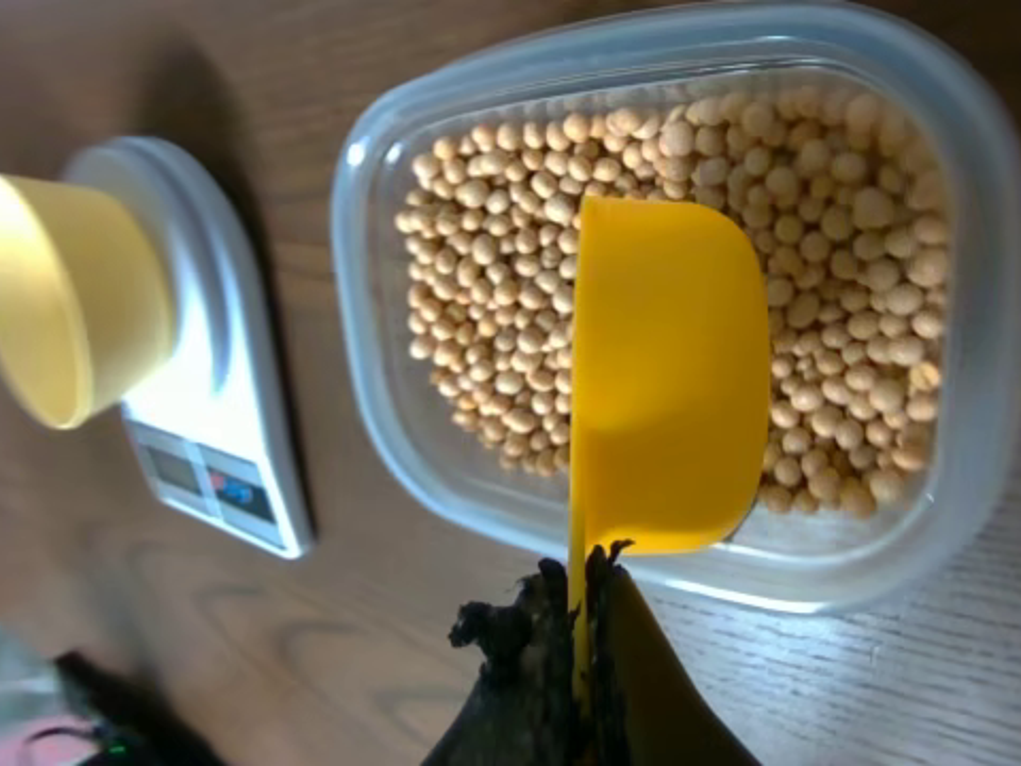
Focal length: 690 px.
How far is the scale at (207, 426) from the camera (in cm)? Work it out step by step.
Actual size ~ 22.0 cm
Opposite edges: (140, 137), (238, 536)
Apparent size = sqrt((238 - 140)**2 + (536 - 137)**2) = 411 px
Depth = focal length * actual size / apparent size = 690 * 22.0 / 411 = 36.9 cm
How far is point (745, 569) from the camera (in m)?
0.150
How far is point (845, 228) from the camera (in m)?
0.137
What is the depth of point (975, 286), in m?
0.109
